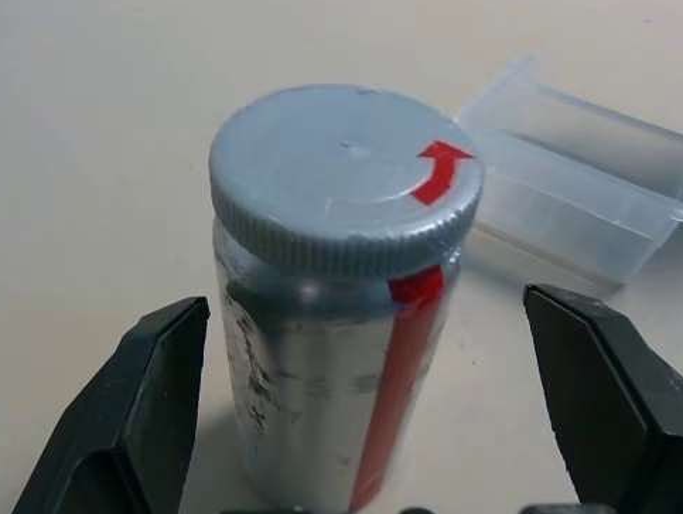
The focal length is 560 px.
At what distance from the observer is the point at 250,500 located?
0.163 metres

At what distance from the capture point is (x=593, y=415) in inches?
3.58

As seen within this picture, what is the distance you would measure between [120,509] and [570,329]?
80 millimetres

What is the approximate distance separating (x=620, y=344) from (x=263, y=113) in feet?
0.245

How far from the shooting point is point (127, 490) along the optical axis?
7.7 centimetres

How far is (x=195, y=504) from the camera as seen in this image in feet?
0.524

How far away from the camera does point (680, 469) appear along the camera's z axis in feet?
0.242

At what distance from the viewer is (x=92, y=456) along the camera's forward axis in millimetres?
72

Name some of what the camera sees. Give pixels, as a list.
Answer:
- bottle (333, 357)
- clear box (594, 176)

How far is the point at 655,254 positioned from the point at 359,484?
0.640 ft

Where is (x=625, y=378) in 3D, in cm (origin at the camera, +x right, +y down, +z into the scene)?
(4.3, 1.8, 8.4)

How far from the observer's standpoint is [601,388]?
8.9cm

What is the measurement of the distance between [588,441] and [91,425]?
0.078 m

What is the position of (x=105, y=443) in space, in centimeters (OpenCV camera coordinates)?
(-3.2, 2.5, 7.3)

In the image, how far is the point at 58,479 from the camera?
0.068 metres
